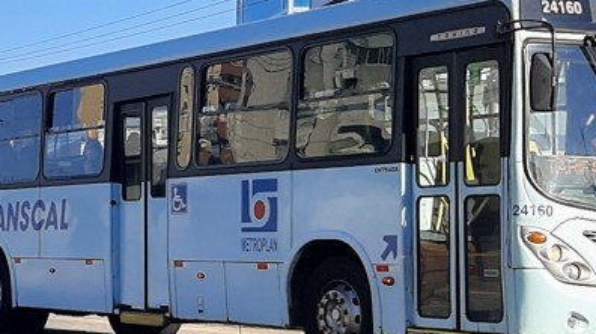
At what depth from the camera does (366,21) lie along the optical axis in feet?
45.1

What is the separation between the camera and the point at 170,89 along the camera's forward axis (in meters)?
16.4

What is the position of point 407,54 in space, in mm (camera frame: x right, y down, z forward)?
(982, -1009, 13228)

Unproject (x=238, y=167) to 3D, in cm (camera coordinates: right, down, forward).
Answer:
(-61, 1, 1521)

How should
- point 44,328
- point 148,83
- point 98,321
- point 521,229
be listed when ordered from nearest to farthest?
point 521,229
point 148,83
point 44,328
point 98,321

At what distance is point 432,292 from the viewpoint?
12796 millimetres

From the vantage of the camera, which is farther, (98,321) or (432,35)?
(98,321)

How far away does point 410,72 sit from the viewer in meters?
13.2

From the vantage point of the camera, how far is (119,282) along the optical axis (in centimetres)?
1714

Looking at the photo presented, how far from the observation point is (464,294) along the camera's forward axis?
12.5 metres

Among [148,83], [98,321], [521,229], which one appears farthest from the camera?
[98,321]

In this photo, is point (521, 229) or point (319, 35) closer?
point (521, 229)

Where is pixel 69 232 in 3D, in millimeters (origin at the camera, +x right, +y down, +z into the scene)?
(-2787, 800, 18055)

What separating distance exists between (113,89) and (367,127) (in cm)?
486

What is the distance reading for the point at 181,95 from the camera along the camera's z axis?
16221mm

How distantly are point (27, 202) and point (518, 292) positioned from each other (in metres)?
8.87

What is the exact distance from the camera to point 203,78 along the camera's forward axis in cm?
1589

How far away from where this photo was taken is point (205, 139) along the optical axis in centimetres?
1574

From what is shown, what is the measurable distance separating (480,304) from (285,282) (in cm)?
268

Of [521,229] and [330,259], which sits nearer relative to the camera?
[521,229]

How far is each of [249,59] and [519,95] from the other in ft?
13.1

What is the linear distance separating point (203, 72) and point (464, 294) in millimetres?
4710

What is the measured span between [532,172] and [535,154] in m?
0.16
